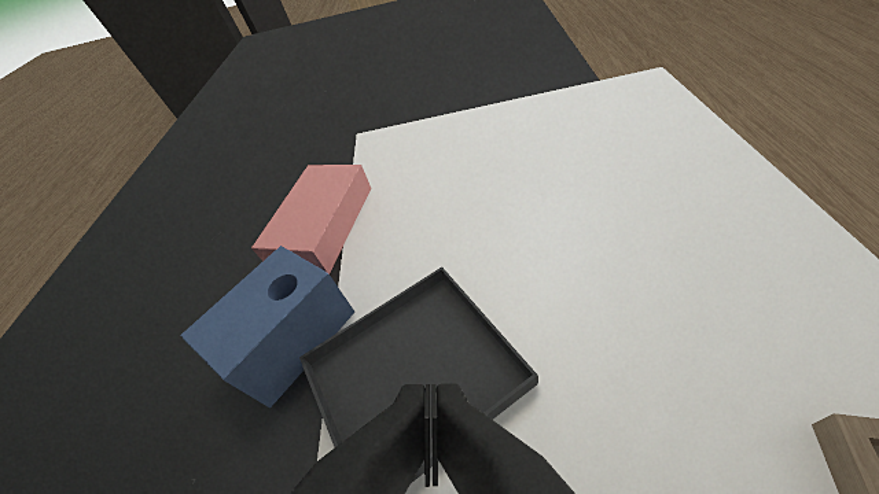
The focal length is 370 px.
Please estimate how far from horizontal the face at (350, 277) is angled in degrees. 0
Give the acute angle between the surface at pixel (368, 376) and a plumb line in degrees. 90
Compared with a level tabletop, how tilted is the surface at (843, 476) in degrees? 90
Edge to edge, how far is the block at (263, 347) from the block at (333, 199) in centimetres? 0.9
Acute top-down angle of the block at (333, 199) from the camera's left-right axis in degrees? 77
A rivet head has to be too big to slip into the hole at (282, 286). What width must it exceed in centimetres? 1.7
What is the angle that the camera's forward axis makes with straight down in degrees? 42
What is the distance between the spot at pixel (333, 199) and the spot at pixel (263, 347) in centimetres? 12.2
